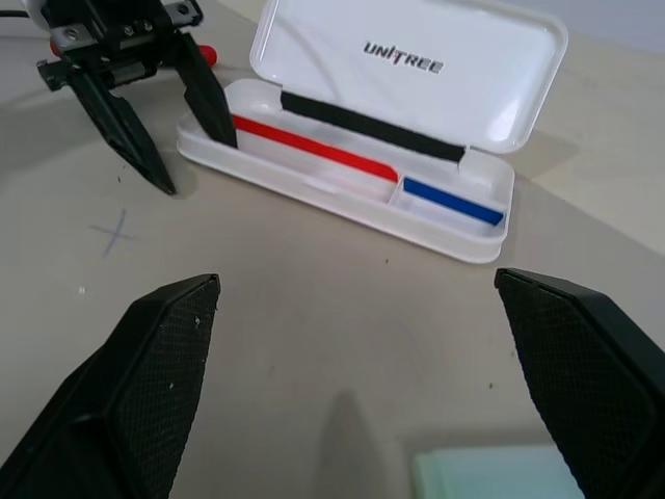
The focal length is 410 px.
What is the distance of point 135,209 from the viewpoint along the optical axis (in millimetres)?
236

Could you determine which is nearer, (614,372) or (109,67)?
(614,372)

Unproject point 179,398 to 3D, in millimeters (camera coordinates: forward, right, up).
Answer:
(75, -27, -27)

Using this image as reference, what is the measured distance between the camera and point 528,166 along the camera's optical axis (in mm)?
297

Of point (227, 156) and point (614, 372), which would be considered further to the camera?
point (227, 156)

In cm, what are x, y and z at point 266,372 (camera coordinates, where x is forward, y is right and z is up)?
(17.0, -2.5, -5.1)

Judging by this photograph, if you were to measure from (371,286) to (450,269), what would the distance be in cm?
4.8

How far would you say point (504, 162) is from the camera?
0.940ft

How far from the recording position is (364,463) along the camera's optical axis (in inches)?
5.99

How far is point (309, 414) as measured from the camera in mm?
162

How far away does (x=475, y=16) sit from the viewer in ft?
0.82

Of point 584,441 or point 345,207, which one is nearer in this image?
point 584,441

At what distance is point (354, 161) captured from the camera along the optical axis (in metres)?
0.28

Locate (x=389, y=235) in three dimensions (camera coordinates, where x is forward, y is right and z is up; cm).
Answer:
(23.6, 3.6, 0.8)

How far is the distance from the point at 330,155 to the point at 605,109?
286 mm

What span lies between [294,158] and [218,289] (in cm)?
18.7

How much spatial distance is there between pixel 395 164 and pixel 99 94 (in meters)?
0.18

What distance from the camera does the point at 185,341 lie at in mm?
78

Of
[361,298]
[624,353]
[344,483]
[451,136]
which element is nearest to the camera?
[624,353]

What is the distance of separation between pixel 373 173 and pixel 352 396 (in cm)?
15.5

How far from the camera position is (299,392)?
16.7 centimetres

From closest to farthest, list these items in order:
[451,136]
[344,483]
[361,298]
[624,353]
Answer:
[624,353]
[344,483]
[361,298]
[451,136]

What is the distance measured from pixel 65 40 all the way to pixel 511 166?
28.5cm
